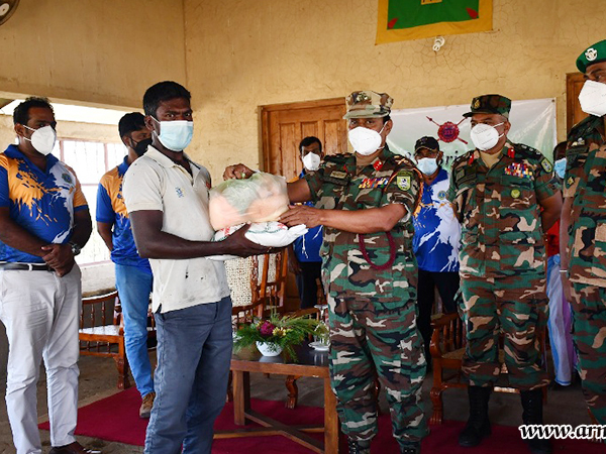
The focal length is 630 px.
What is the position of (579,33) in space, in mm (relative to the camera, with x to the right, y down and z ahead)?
(2294, -1606, 5235)

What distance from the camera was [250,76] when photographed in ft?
22.7

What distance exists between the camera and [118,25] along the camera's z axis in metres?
6.47

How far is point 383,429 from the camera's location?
3670 mm

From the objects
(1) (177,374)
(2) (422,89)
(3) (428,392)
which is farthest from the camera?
(2) (422,89)

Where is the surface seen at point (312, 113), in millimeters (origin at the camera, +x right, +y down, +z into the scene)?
(101, -1200, 6668)

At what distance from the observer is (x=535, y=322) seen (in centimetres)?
322

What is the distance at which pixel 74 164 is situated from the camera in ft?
26.4

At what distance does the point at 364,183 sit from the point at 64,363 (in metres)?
1.78

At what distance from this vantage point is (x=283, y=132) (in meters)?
6.86

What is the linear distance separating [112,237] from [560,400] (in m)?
3.10

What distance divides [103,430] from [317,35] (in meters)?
4.35

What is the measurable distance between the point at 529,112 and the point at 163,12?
4084 millimetres

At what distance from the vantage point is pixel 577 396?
4.18 meters

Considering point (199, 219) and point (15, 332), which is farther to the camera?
point (15, 332)

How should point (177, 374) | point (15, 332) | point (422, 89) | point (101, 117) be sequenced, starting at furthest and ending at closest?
point (101, 117) → point (422, 89) → point (15, 332) → point (177, 374)

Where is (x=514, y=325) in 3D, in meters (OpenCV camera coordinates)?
(1.07, 0.50, 3.20)

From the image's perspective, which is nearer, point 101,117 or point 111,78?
point 111,78

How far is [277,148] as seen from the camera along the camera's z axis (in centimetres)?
691

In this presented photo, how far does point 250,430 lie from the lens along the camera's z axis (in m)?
3.62

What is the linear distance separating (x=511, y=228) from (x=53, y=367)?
2.44m

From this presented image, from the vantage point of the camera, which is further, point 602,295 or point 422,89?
point 422,89

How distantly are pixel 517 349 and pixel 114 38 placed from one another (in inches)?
199
